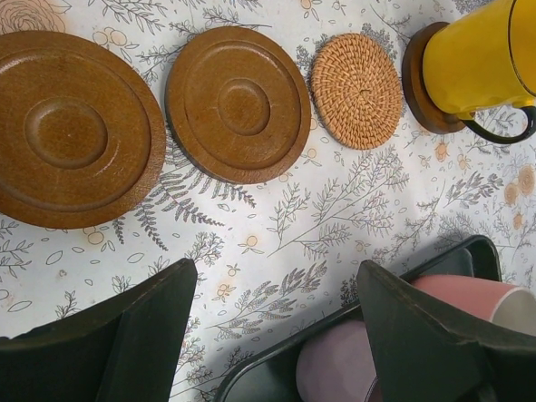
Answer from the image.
- Where does the large brown wooden disc at (74, 131) sit, left or right, with respect to the gripper?
- Left
- How far forward must the end effector still travel before its fingertips draw even with the dark brown coaster at (417, 75) in centimeters?
- 24.0 cm
- How far ahead of your fingertips is the large brown wooden disc at (74, 131), counting only the way the gripper faces in centimeters?
- 9.0 cm
- So if I just push forward from here, do I pass within 3 cm of the tan woven round coaster at (356, 90)? Write 1 for yes and 0 for no.
- 0
- Am I, at my fingertips, closer than 51 cm to the yellow mug at (486, 53)? Write 1 for yes and 0 for no.
- 1
- Is the dark brown coaster at (417, 75) to the gripper's left or to its right?
- Right
